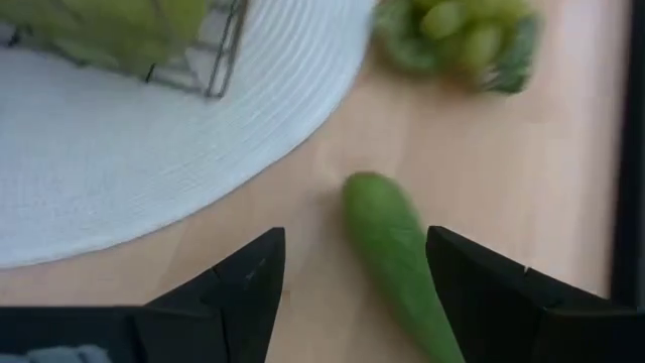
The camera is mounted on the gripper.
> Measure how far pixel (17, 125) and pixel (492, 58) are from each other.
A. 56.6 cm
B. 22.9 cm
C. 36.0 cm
B. 22.9 cm
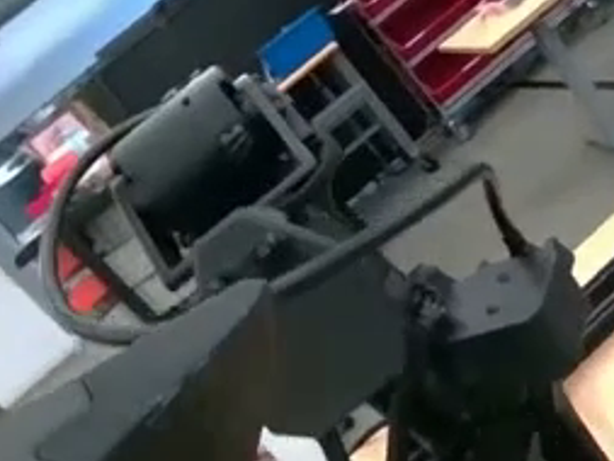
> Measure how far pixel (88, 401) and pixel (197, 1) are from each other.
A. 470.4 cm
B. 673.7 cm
A. 470.4 cm
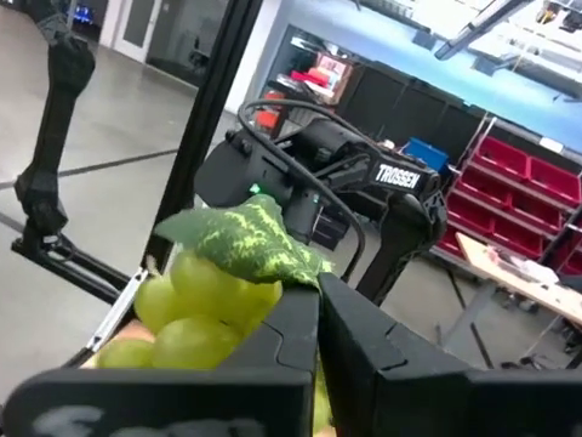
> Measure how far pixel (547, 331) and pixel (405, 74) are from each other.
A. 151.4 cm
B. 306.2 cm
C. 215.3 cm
B. 306.2 cm
